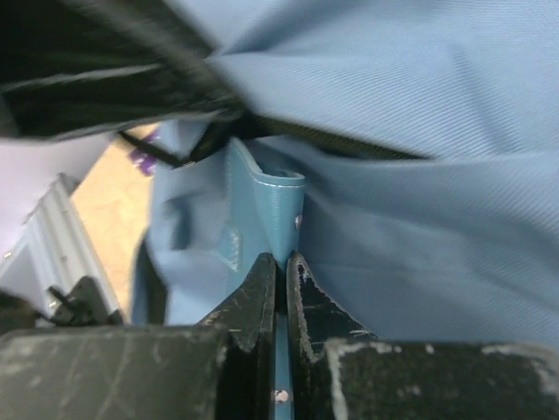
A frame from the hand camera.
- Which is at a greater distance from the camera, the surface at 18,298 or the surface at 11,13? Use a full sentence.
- Comparing the surface at 11,13 and the surface at 18,298, the more distant object is the surface at 18,298.
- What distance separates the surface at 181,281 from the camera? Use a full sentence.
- The surface at 181,281 has a depth from the camera of 25.1 cm.
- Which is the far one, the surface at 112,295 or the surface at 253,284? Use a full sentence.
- From the camera's viewpoint, the farther of the surface at 112,295 and the surface at 253,284 is the surface at 112,295.
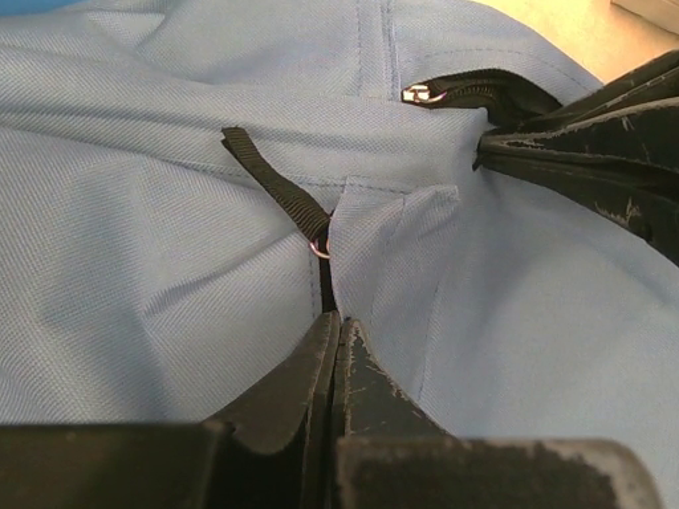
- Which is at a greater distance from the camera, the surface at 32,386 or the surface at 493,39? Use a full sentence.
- Comparing the surface at 493,39 and the surface at 32,386, the more distant object is the surface at 493,39.
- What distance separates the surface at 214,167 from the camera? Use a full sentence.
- The surface at 214,167 has a depth from the camera of 18.1 cm.
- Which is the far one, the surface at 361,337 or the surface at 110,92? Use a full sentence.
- From the camera's viewpoint, the farther of the surface at 361,337 and the surface at 110,92 is the surface at 110,92.
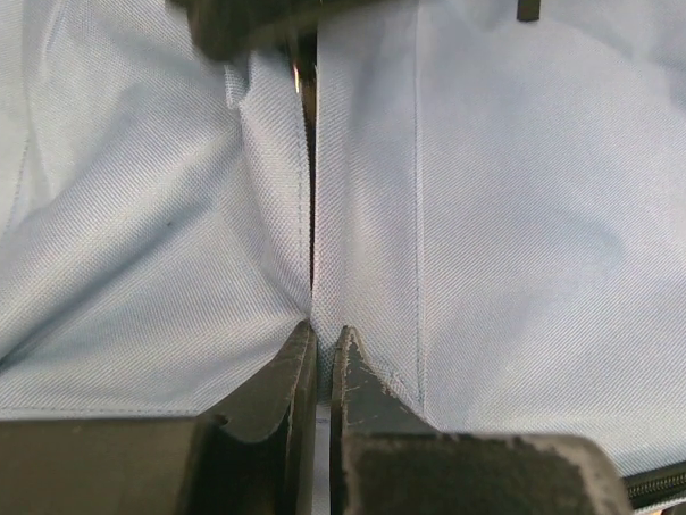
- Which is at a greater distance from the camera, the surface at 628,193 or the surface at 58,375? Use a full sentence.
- Comparing the surface at 58,375 and the surface at 628,193, the more distant object is the surface at 628,193.
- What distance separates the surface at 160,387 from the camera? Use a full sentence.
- The surface at 160,387 has a depth from the camera of 15.4 cm.
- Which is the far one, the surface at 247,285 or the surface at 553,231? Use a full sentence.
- From the camera's viewpoint, the farther of the surface at 247,285 and the surface at 553,231 is the surface at 553,231.
